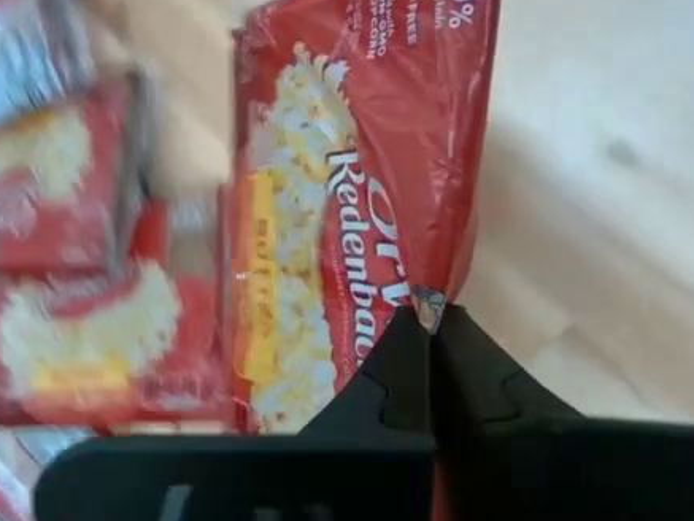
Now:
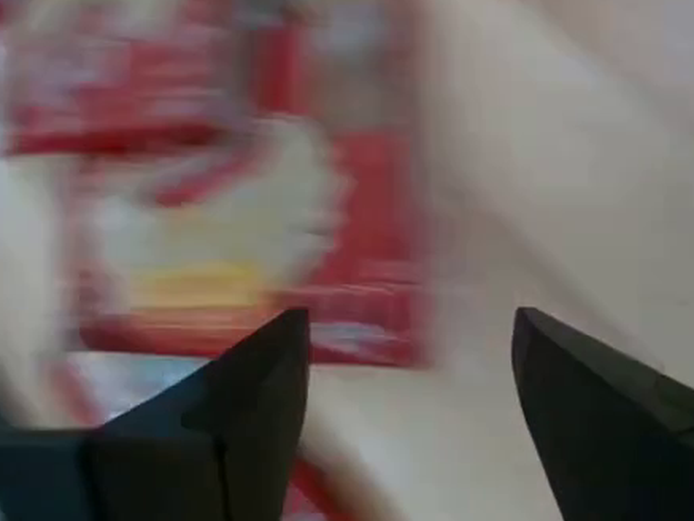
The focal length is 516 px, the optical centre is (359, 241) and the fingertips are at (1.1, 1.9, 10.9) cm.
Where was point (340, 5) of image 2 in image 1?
[189, 199]
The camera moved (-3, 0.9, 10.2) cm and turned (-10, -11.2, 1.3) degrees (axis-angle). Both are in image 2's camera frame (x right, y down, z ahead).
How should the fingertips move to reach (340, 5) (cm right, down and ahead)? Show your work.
Same point in image 1: (189, 199)
Lens distortion: small
Without the rotation = (189, 199) rotated by (10, 11.2, -1.3) degrees = (290, 113)
Disparity in y = 113 - 5 = 108 px
Pixels from centre = 113 - 241 = -128 px
Depth = (focal length * move down - pixels from centre * move ahead) / disparity = (516 * 0.9 - (-128) * 10.2) / 108 = (464.4 - (-1305.6)) / 108 = 1770 / 108 = 16.4 cm
Right of the camera = (x - centre x) * depth / focal length = (340 - 359) * 16.4 / 516 = -0.6 cm
Down from the camera = (y - centre y) * depth / focal length = (5 - 241) * 16.4 / 516 = -7.5 cm
From the fingertips = (right, down, depth) - fingertips = (-0.6, -7.5, 16.4) - (1.1, 1.9, 10.9) = (-1.7, -9.4, 5.5) cm
Between the fingers? no
